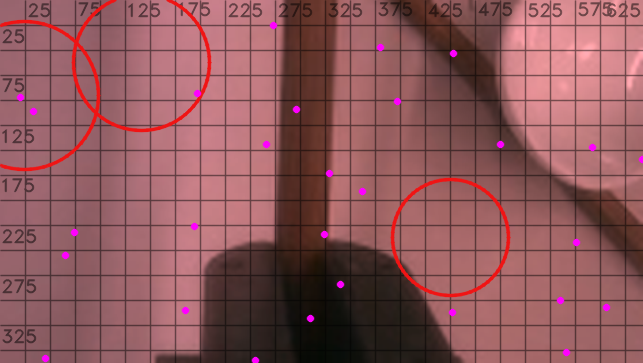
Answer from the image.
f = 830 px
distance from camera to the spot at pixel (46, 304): 15.3 centimetres
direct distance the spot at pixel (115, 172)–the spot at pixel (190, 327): 3.4 centimetres
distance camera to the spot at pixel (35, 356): 15.2 centimetres
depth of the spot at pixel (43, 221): 15.3 centimetres
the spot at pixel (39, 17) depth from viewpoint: 15.4 centimetres
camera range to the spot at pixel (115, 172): 15.7 centimetres
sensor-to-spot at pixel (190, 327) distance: 16.0 centimetres
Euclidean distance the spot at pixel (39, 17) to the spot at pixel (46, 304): 5.5 centimetres
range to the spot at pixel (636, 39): 17.6 centimetres
